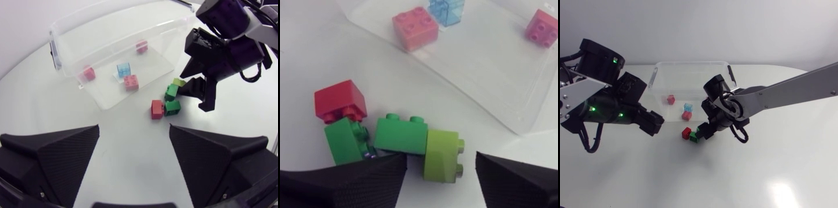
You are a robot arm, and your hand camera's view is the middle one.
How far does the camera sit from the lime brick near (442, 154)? around 10.6cm
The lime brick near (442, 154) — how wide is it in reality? around 1.9cm
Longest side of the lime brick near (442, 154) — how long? around 3.1cm
